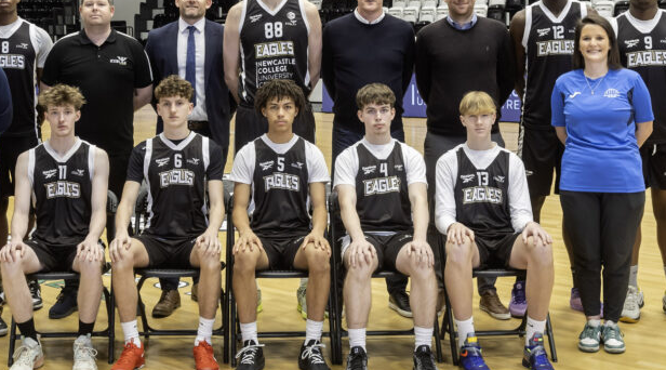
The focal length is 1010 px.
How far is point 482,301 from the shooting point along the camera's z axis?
5.43 m

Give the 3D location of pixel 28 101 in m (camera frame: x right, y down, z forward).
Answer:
(-1.63, -0.45, 5.32)

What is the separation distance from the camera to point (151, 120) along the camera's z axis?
16.7m

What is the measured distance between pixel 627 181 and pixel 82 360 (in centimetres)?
251

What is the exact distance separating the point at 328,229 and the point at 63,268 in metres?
1.22

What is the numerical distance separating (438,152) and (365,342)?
43.7 inches

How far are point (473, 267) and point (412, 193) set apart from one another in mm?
410

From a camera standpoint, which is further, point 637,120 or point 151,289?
point 151,289

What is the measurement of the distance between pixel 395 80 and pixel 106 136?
1.51m

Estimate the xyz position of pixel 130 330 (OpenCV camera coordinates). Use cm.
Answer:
(-87, 63, 435)

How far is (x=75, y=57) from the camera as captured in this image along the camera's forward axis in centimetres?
512

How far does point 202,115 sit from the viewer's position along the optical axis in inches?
214

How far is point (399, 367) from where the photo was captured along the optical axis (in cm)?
446

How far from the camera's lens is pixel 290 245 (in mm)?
4421

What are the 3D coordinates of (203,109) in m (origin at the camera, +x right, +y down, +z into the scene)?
(-0.70, -0.41, 5.44)

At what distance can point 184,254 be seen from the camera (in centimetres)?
445

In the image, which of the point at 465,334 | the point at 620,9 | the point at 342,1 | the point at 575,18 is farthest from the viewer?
the point at 342,1

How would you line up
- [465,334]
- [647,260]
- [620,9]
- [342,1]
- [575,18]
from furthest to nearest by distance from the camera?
[342,1], [620,9], [647,260], [575,18], [465,334]

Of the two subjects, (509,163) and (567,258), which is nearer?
(509,163)

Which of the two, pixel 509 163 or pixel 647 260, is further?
pixel 647 260

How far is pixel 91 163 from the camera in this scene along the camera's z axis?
4.56 meters

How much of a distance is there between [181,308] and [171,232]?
1042 mm

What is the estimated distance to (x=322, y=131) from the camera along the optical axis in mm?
14871
